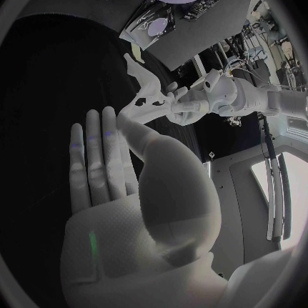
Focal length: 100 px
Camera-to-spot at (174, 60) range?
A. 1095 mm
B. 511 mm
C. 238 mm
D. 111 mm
B
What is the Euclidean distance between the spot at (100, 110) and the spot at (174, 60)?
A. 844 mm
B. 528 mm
B
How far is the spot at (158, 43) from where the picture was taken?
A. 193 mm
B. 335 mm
B
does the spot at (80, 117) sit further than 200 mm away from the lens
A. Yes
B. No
A
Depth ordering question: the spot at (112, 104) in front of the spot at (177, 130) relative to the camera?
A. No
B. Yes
B
